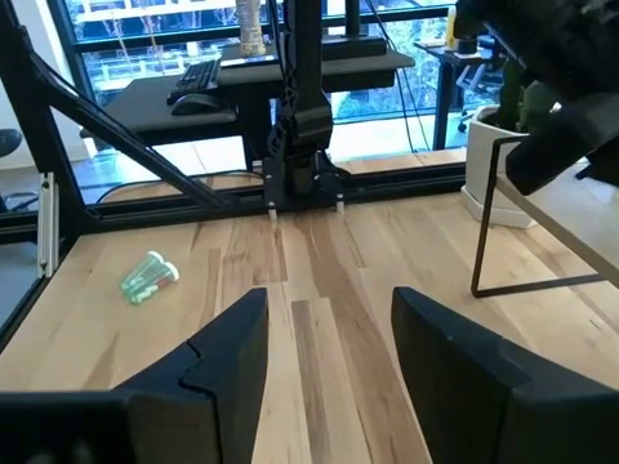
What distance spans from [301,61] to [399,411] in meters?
0.430

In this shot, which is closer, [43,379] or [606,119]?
[606,119]

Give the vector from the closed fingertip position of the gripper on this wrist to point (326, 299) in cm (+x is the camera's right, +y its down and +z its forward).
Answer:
(1.2, 5.9, 36.9)

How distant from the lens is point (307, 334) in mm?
434

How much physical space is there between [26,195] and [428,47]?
267.1 cm

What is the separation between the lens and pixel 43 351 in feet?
1.414

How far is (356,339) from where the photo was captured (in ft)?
1.390

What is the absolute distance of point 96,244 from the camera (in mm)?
616

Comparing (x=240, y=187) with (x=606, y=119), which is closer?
(x=606, y=119)

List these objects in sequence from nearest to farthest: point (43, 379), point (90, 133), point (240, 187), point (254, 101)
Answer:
1. point (43, 379)
2. point (90, 133)
3. point (240, 187)
4. point (254, 101)

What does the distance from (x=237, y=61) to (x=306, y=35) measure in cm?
58.0

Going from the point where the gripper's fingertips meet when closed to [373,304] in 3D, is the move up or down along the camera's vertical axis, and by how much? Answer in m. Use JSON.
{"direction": "down", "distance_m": 0.063}

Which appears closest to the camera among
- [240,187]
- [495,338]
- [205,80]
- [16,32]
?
[495,338]

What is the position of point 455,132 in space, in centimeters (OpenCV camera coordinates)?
(109.9, -75.2, 316.6)

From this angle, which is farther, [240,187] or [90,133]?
[240,187]

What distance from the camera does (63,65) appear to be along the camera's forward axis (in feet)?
10.840

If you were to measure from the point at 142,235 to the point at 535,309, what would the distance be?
0.535m

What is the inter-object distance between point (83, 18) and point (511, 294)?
3891 millimetres

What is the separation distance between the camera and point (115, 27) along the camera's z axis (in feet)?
10.861

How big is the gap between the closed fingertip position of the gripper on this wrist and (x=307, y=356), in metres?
0.317

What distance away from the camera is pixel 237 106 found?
0.945 metres

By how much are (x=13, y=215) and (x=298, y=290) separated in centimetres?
51.0

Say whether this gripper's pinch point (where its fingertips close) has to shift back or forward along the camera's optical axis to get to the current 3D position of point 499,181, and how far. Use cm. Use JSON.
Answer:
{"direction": "forward", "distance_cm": 28.0}

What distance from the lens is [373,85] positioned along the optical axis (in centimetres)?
97.0

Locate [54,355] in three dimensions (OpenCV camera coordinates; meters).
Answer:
(-0.267, 0.129, 0.425)

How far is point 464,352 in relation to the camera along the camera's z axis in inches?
2.79

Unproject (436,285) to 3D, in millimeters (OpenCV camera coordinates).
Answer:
(148, 62, 490)
